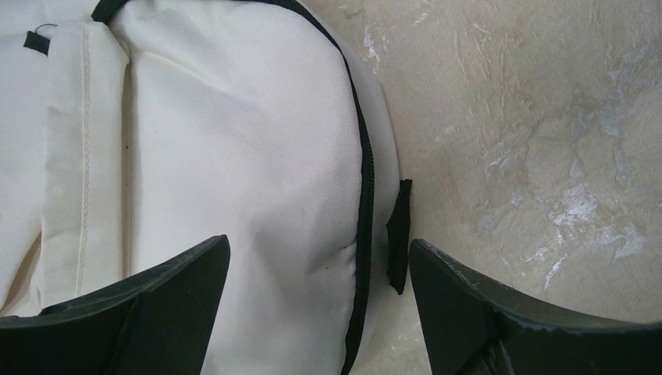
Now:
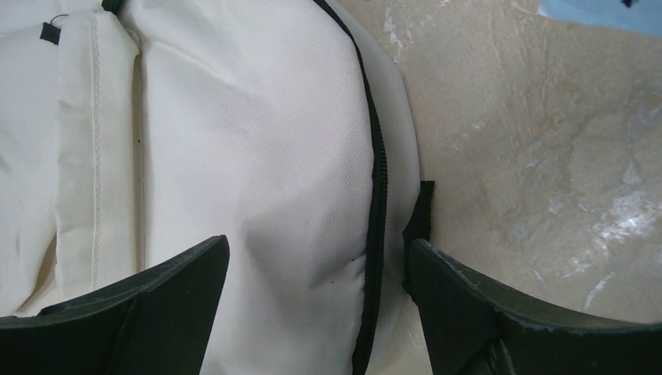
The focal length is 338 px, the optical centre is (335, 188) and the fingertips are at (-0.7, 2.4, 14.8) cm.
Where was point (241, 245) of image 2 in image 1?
[237, 239]
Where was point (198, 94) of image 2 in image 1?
[191, 101]
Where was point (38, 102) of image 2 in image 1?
[21, 109]
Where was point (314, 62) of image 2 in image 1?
[306, 71]
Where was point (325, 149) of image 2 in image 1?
[317, 148]
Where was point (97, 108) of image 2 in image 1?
[88, 115]
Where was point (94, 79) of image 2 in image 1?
[85, 86]
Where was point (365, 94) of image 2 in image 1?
[353, 99]
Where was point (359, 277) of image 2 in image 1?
[350, 263]
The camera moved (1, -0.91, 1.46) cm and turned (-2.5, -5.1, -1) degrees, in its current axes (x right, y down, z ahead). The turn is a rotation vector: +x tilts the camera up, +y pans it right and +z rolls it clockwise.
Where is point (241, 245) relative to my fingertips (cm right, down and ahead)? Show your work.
Match in image 1: (237, 239)
Lens distortion: small
With the camera's turn undone = (237, 239) rotated by (2.5, 5.1, 1) degrees = (269, 222)
Parallax in x = 269 - 241 = 28 px
Pixels from centre = 269 - 335 = -66 px
Depth = (focal length * move right - pixels from centre * move ahead) / parallax = (338 * 1 - (-66) * 1.46) / 28 = (338 - (-96.36)) / 28 = 434.36 / 28 = 15.5 cm
Right of the camera = (x - centre x) * depth / focal length = (241 - 335) * 15.5 / 338 = -4.3 cm
Down from the camera = (y - centre y) * depth / focal length = (245 - 188) * 15.5 / 338 = 2.6 cm
Offset = (right, down, depth) - fingertips = (-4.3, 2.6, 15.5) - (-0.7, 2.4, 14.8) = (-3.6, 0.2, 0.7) cm
If I closed now, would that point be between the fingertips? maybe
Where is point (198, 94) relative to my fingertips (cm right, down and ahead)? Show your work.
Match in image 1: (191, 101)
Lens distortion: small
With the camera's turn undone = (191, 101) rotated by (2.5, 5.1, 1) degrees = (225, 86)
Parallax in x = 225 - 198 = 27 px
Pixels from centre = 225 - 335 = -110 px
Depth = (focal length * move right - pixels from centre * move ahead) / parallax = (338 * 1 - (-110) * 1.46) / 27 = (338 - (-160.6)) / 27 = 498.6 / 27 = 18.5 cm
Right of the camera = (x - centre x) * depth / focal length = (198 - 335) * 18.5 / 338 = -7.5 cm
Down from the camera = (y - centre y) * depth / focal length = (94 - 188) * 18.5 / 338 = -5.1 cm
Offset = (right, down, depth) - fingertips = (-7.5, -5.1, 18.5) - (-0.7, 2.4, 14.8) = (-6.8, -7.5, 3.7) cm
If I closed now, would that point be between the fingertips? no
